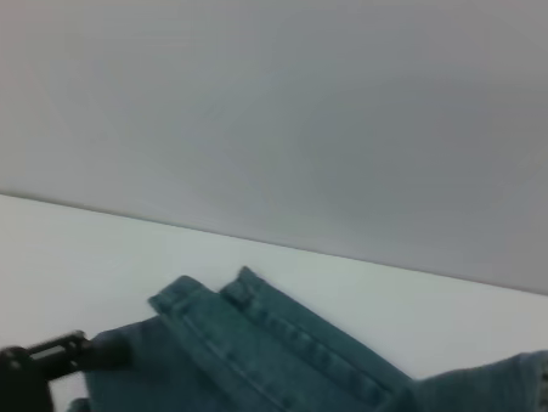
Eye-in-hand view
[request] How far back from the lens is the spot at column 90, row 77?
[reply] It's about 54.2cm away.
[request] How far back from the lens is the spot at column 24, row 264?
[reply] It's about 72.7cm away.
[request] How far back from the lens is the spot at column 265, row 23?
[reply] It's about 40.8cm away.
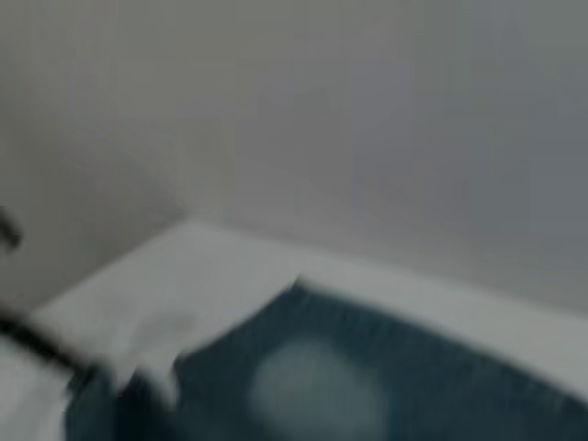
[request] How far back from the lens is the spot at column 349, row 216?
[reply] It's about 58.6cm away.
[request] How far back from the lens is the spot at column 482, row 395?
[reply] It's about 44.3cm away.
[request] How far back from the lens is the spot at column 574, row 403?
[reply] It's about 40.5cm away.
